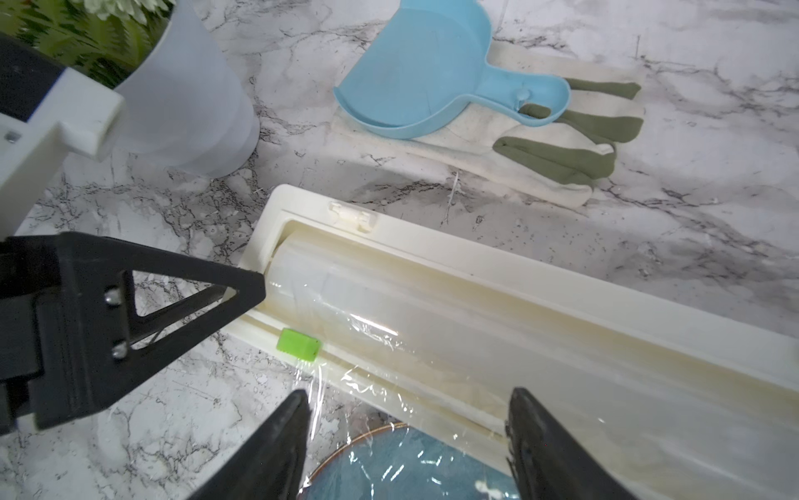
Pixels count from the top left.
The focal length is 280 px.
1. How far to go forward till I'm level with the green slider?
~5.1cm
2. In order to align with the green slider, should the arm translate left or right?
left
